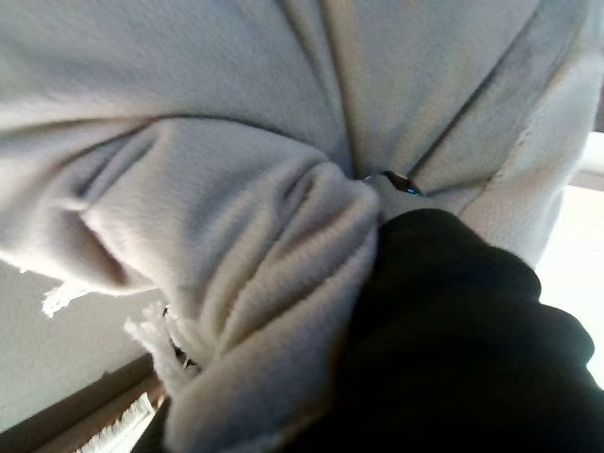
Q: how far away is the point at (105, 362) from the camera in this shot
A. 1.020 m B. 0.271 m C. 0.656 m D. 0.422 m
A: A
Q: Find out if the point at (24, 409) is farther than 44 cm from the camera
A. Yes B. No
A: A
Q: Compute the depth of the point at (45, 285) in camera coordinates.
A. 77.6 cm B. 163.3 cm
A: A
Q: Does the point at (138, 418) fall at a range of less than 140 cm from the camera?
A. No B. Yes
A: B
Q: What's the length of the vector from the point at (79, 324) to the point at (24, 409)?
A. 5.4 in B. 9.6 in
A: B
